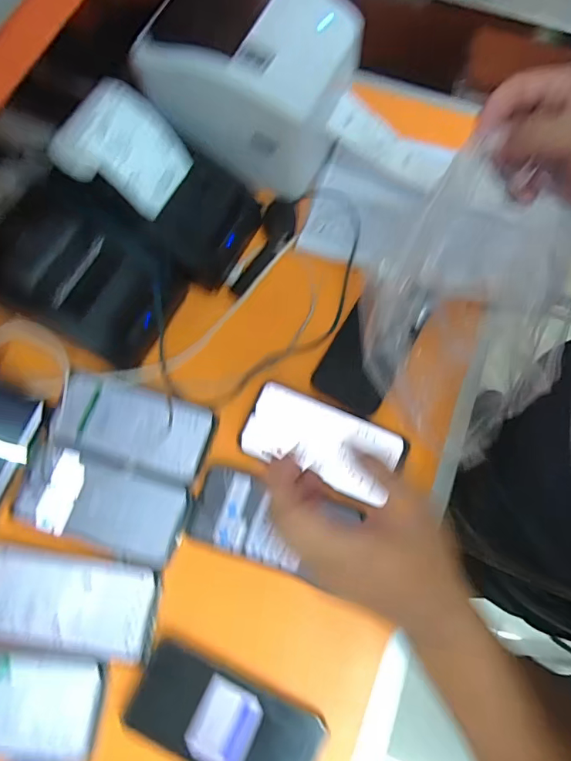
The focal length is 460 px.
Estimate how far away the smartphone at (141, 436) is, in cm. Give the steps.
Edges: (64, 403), (205, 451)
True span across the view ~ 15.8 cm
Span in the image = sqrt((205 - 64)**2 + (451 - 403)**2) = 149 px
Distance from the camera = focal length * true span / span in the image = 460 * 15.8 / 149 = 48.8 cm
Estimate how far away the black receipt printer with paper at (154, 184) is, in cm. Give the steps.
Edges: (74, 111), (243, 253)
True span across the view ~ 24.2 cm
Span in the image = sqrt((243 - 74)**2 + (253 - 111)**2) = 221 px
Distance from the camera = focal length * true span / span in the image = 460 * 24.2 / 221 = 50.4 cm
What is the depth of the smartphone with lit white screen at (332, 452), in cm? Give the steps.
Edges: (254, 403), (400, 465)
True span across the view ~ 16.6 cm
Span in the image = sqrt((400 - 254)**2 + (465 - 403)**2) = 159 px
Distance from the camera = focal length * true span / span in the image = 460 * 16.6 / 159 = 48.0 cm
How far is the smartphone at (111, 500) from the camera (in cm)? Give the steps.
Edges: (23, 481), (180, 533)
True span across the view ~ 16.5 cm
Span in the image = sqrt((180 - 23)**2 + (533 - 481)**2) = 165 px
Distance from the camera = focal length * true span / span in the image = 460 * 16.5 / 165 = 46.0 cm
